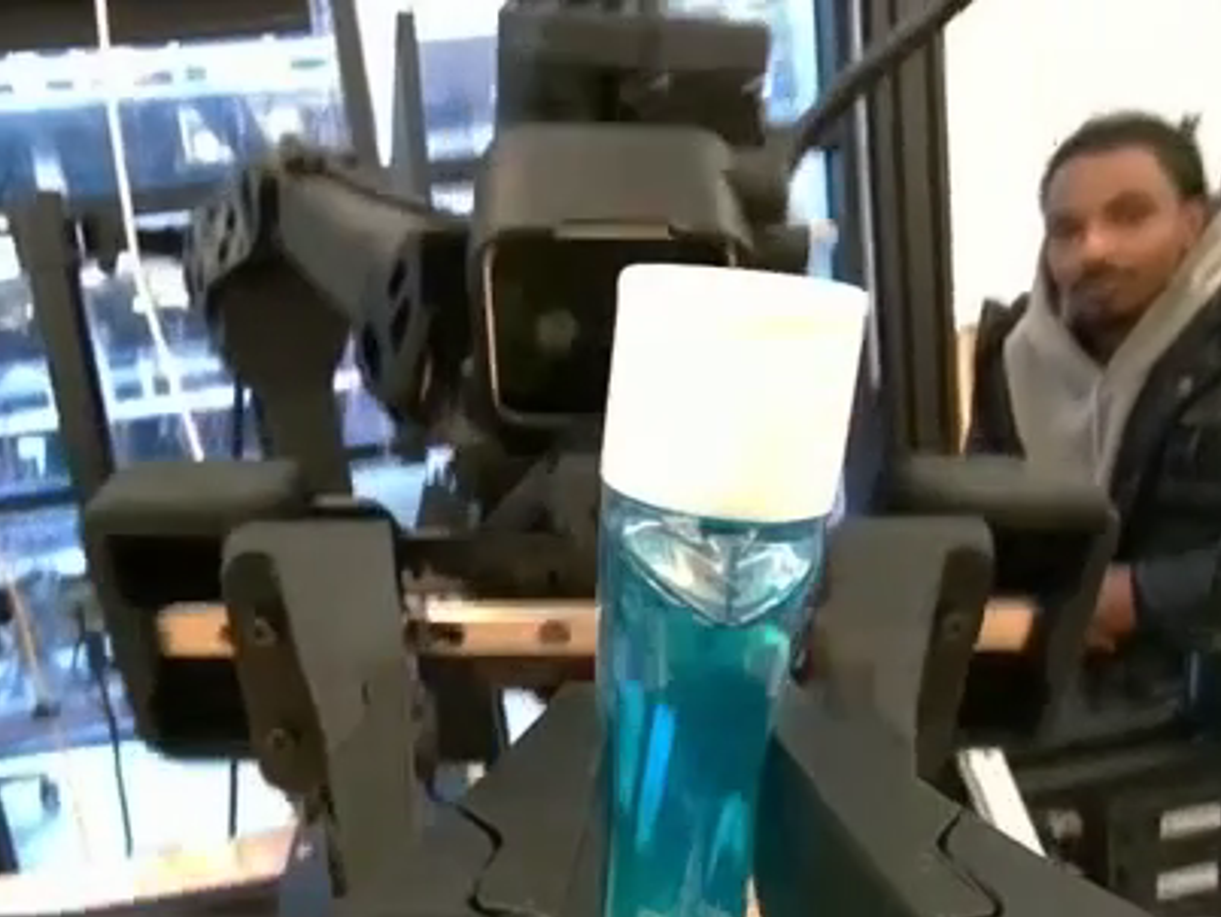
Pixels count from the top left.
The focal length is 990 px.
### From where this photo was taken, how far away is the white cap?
About 8.2 centimetres from the camera.

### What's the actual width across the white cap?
Something like 2.2 centimetres.

